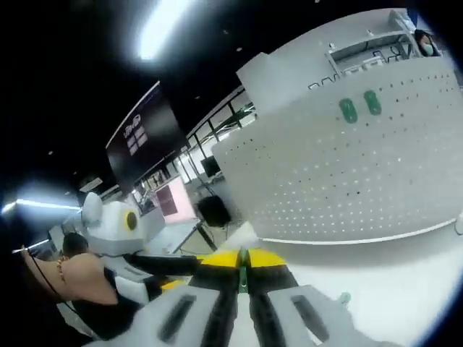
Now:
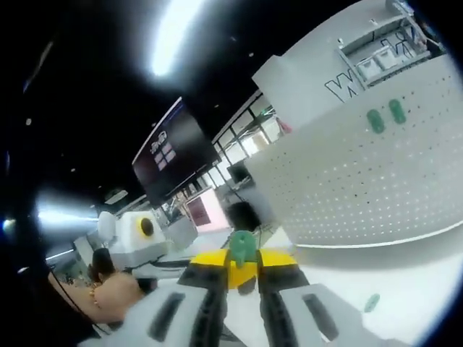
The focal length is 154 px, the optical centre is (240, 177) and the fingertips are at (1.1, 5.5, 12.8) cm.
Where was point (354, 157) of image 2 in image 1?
[324, 146]
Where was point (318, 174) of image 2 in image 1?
[286, 164]
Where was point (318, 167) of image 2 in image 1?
[287, 155]
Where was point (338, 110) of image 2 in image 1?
[310, 97]
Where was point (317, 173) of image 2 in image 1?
[286, 163]
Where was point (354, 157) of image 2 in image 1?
[323, 146]
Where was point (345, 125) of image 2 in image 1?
[316, 112]
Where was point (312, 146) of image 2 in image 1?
[281, 133]
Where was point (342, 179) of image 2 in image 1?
[310, 170]
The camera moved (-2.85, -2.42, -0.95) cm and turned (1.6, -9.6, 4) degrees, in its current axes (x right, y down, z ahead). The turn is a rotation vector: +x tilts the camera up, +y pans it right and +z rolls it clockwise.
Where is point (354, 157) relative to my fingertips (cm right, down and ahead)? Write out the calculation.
In image 1: (324, 146)
Lens distortion: noticeable, but triangulation still works here
With the camera's turn undone = (324, 146) rotated by (-1.6, 9.6, -4) degrees = (358, 140)
Shift in y = 140 − 157 = -17 px
Pixels from centre = 140 − 177 = -37 px
Depth = (focal length × move down − pixels from centre × move ahead) ÷ shift = (154 × (-2.42) − (-37) × (-0.95)) ÷ (-17) = (-372.68 − 35.15) ÷ (-17) = -407.83 ÷ (-17) = 24.0 cm
Right of the camera ≈ 22.5 cm
Down from the camera ≈ -4.0 cm
Offset = (right, down, depth) − fingertips = (22.5, -4.0, 24.0) − (1.1, 5.5, 12.8) = (21.4, -9.5, 11.2) cm
Between the fingers? no
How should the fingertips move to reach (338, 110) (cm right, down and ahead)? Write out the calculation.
In image 1: (310, 97)
Lens distortion: noticeable, but triangulation still works here
With the camera's turn undone = (310, 97) rotated by (-1.6, 9.6, -4) degrees = (336, 89)
Shift in y = 89 − 110 = -21 px
Pixels from centre = 89 − 177 = -88 px
Depth = (focal length × move down − pixels from centre × move ahead) ÷ shift = (154 × (-2.42) − (-88) × (-0.95)) ÷ (-21) = (-372.68 − 83.6) ÷ (-21) = -456.28 ÷ (-21) = 21.7 cm
Right of the camera ≈ 17.8 cm
Down from the camera ≈ -12.0 cm
Offset = (right, down, depth) − fingertips = (17.8, -12.0, 21.7) − (1.1, 5.5, 12.8) = (16.7, -17.5, 8.9) cm
Between the fingers? no
